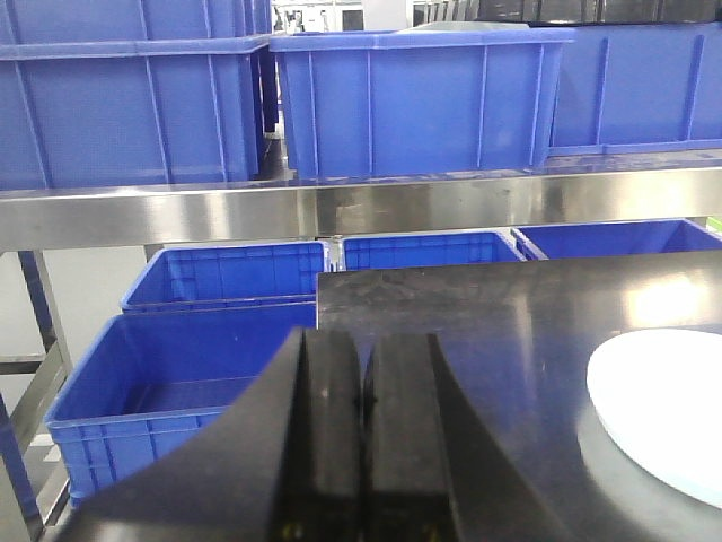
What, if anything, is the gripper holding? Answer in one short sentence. The gripper isn't visibly holding anything.
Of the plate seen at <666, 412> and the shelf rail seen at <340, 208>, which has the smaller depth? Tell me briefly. The plate is closer.
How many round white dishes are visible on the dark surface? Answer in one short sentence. There is one round white dish.
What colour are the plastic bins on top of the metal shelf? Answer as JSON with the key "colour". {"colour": "blue"}
